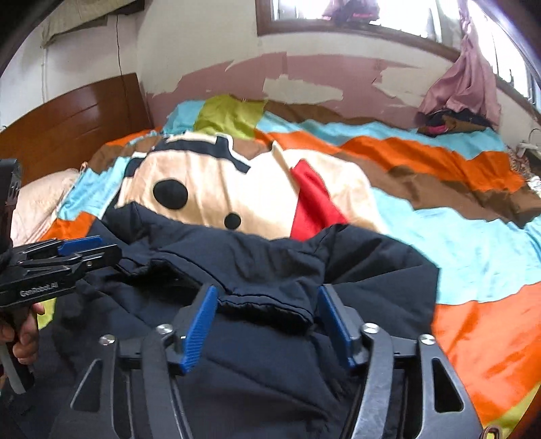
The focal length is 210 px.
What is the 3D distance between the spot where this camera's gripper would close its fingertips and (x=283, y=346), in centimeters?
4.9

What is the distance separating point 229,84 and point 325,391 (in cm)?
120.0

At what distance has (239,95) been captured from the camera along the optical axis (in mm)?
900

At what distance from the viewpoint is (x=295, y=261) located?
8.24 inches

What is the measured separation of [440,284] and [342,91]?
0.883 metres

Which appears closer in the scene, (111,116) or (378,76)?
(378,76)

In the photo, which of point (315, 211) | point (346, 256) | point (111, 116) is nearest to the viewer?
point (346, 256)

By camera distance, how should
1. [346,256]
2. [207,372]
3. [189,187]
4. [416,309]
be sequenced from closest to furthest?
[207,372]
[416,309]
[346,256]
[189,187]

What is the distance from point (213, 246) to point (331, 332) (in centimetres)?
14.9

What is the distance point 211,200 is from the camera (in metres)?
0.334

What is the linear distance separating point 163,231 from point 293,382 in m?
0.236

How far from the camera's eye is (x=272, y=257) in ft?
0.720

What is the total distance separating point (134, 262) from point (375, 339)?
0.228 metres

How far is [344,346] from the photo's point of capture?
0.070m

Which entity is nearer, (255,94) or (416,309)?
(416,309)

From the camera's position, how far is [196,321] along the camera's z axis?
8.2 centimetres

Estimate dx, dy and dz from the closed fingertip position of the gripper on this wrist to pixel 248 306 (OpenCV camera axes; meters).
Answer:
(-0.016, 0.019, 0.024)

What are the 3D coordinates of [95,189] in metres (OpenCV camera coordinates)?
(-0.504, -0.131, 0.440)

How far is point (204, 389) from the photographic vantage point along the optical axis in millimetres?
103

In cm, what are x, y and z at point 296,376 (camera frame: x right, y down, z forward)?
(2.0, 9.9, 11.9)

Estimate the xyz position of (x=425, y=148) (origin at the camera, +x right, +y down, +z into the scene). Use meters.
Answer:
(0.461, -0.249, 0.433)

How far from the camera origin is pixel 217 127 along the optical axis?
2.109 ft

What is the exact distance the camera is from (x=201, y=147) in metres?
0.420

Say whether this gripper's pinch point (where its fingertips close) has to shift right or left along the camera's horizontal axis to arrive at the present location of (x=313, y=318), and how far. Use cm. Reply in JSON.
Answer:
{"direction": "right", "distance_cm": 3.7}

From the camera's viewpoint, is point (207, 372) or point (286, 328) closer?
point (207, 372)

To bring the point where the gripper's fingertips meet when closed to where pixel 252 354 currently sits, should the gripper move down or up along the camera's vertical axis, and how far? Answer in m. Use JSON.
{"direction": "down", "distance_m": 0.049}

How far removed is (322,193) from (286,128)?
38.6cm
